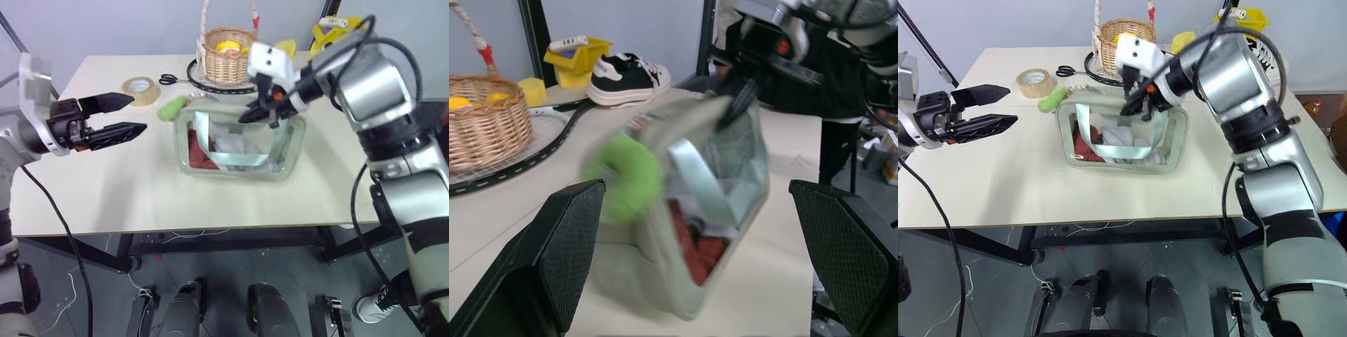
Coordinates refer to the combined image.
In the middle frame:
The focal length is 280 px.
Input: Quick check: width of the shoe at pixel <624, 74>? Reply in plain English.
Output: About 136 mm.
